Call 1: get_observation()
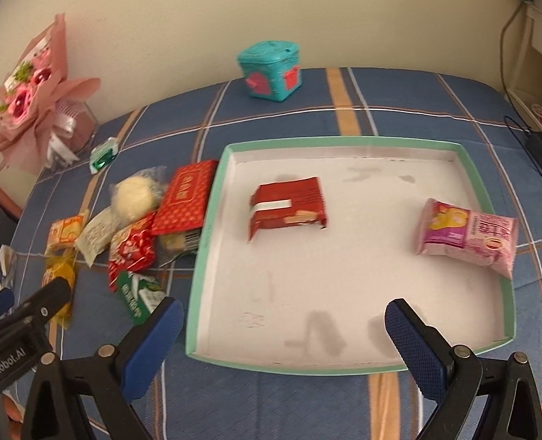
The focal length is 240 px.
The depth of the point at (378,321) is 7.0 inches.
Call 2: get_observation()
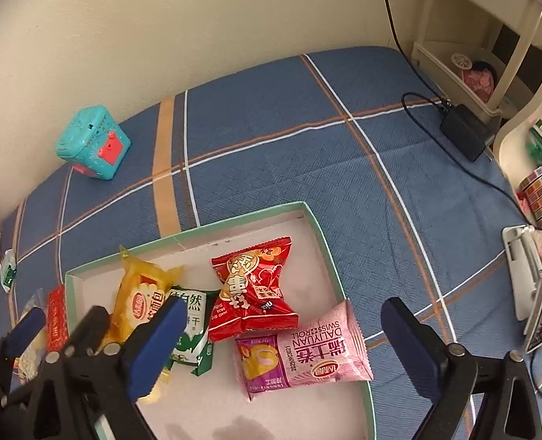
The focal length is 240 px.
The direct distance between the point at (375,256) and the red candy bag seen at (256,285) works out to 4.4 inches.
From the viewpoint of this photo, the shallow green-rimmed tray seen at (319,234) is 7.5 inches away.
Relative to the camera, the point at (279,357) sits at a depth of 5.9 inches.
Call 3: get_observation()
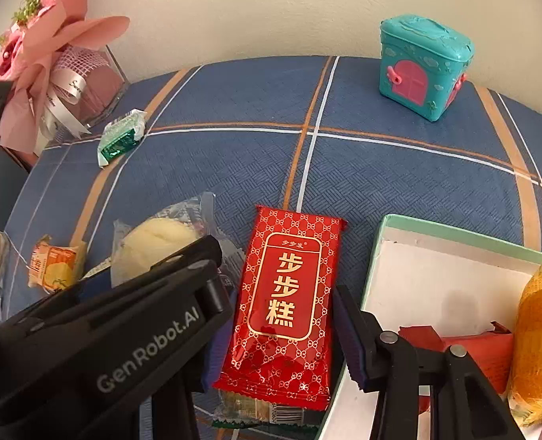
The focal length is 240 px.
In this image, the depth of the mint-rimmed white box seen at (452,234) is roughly 4.4 inches.
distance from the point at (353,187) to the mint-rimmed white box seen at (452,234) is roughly 3.0 inches
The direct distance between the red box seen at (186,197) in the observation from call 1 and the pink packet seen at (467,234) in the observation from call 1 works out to 10.9 inches.
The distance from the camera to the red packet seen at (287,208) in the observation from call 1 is 8.7 inches.
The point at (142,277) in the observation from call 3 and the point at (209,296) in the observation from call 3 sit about 1.1 inches from each other.
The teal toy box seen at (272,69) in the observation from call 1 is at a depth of 12.0 inches.
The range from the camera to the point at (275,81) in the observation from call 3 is 9.5 inches.
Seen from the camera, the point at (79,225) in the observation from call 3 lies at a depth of 8.5 inches.
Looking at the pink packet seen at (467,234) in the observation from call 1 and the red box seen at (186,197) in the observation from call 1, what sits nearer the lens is the pink packet.
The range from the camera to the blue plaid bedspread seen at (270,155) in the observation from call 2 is 10.0 inches.
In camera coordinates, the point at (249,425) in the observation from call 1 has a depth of 6.0 inches.
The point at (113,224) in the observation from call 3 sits 7.9 inches from the camera.
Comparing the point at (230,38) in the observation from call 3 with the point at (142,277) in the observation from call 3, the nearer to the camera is the point at (142,277) in the observation from call 3.
